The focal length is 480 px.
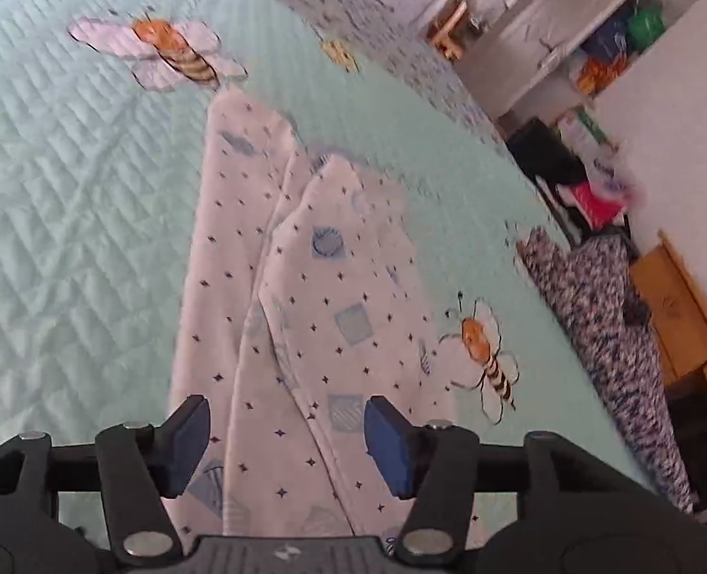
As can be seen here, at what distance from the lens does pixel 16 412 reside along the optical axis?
5.57 inches

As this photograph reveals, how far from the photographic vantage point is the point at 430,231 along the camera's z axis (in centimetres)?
50.4

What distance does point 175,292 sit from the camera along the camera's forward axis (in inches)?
9.06

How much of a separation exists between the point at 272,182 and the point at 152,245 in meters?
0.13

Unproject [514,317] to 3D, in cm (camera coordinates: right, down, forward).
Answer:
(18.9, 3.5, 53.3)

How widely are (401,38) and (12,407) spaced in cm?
142.0

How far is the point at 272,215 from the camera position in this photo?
318 mm

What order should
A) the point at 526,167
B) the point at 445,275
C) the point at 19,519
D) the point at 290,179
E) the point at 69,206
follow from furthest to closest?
1. the point at 526,167
2. the point at 445,275
3. the point at 290,179
4. the point at 69,206
5. the point at 19,519

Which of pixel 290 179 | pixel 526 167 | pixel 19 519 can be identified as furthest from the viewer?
pixel 526 167

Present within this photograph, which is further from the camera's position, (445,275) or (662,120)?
(662,120)

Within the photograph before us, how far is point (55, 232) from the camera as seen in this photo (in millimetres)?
198

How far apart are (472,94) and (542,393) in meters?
2.81

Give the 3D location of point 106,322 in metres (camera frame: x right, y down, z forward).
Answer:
(-0.111, 0.016, 0.193)

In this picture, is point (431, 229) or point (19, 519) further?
point (431, 229)

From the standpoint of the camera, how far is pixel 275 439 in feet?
0.68

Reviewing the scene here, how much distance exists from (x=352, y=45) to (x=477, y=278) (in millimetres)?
580

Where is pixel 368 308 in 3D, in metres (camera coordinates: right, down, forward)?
(0.010, 0.014, 0.306)

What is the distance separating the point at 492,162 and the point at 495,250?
16.13 inches

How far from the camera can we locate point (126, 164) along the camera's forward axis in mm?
259

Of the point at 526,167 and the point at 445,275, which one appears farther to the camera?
the point at 526,167

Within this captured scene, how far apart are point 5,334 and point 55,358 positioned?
24 mm

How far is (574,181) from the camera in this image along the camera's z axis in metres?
1.96

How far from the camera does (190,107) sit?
341 millimetres
